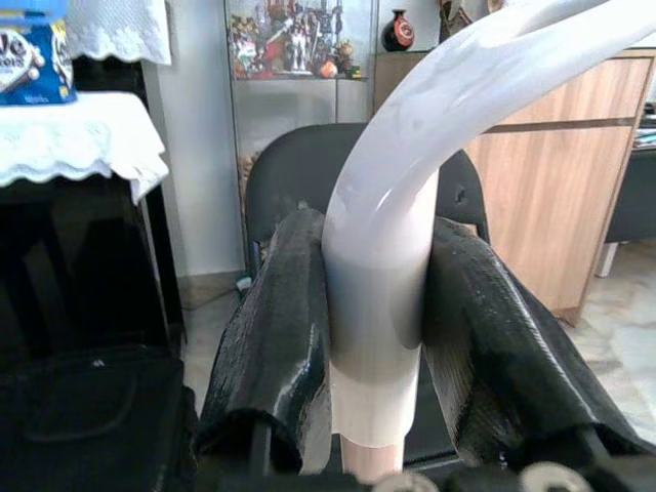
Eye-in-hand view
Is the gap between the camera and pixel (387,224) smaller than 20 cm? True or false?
true
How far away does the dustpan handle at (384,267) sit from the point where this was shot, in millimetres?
70 mm
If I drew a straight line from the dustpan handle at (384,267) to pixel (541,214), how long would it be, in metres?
1.222 m
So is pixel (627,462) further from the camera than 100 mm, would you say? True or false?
false
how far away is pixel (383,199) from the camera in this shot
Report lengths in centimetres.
6.5 cm
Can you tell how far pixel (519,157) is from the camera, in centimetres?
104.9 cm
